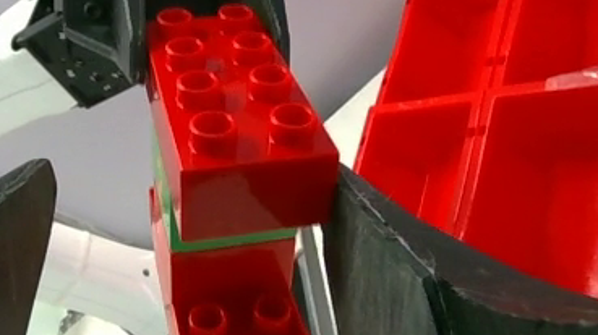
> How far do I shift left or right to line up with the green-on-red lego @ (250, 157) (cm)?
Maybe 1.3 centimeters right.
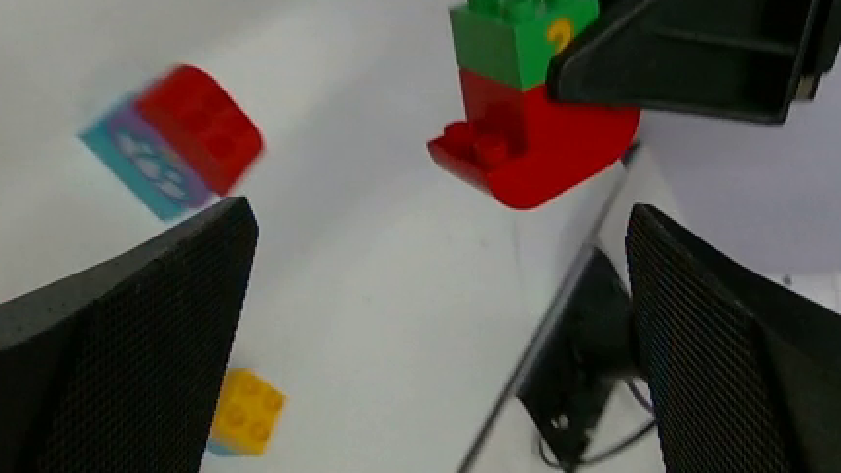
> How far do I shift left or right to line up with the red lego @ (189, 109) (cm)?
Maybe 12.5 centimeters left.
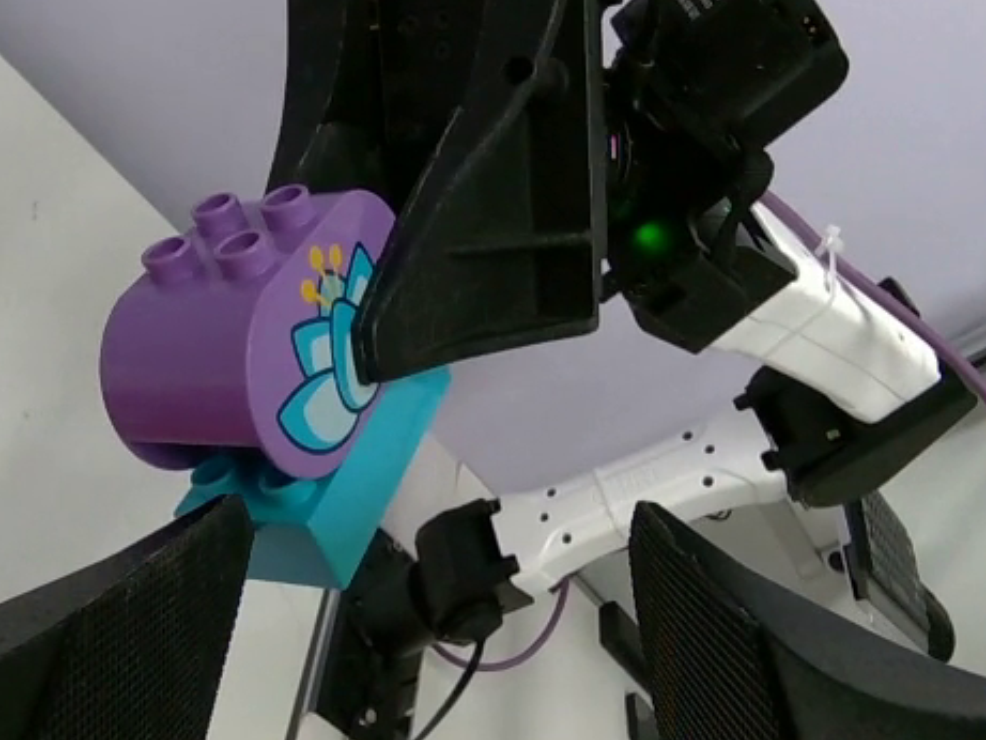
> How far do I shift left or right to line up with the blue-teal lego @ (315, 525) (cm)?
Maybe 2.0 centimeters left.
